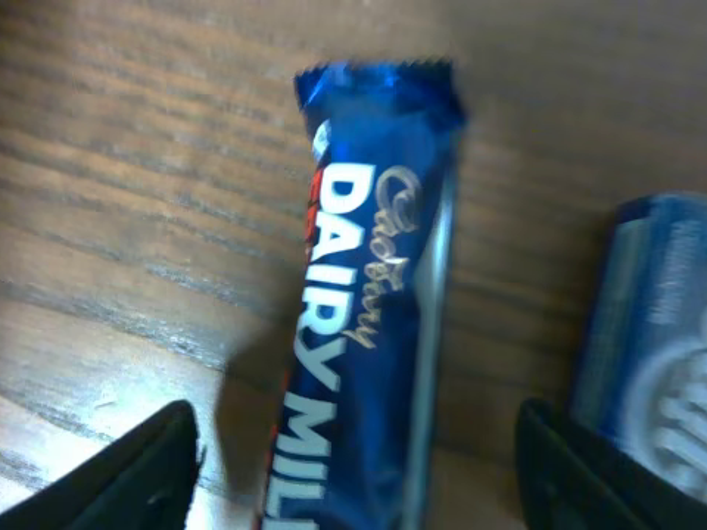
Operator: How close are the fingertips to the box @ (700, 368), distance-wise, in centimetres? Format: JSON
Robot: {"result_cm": 6.8}
